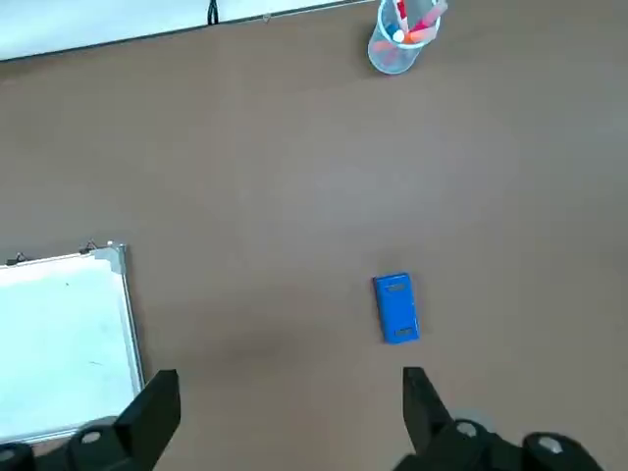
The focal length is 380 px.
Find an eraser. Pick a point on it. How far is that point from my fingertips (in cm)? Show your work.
Where the fingertips would meet: at (294, 370), depth ≈ 15.6 cm
Eraser: at (396, 307), depth ≈ 60.2 cm
Ahead = object depth − fingertip depth = 60.2 − 15.6 = 44.6 cm
Right of the fingertips ≈ 13.8 cm
Down from the fingertips ≈ 5.7 cm
Straight-line distance = √(ahead² + right² + down²) = √(44.6² + 13.8² + 5.7²) = 47.0 cm
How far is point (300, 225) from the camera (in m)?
0.629
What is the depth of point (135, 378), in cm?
62.0
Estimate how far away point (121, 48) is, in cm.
61.9
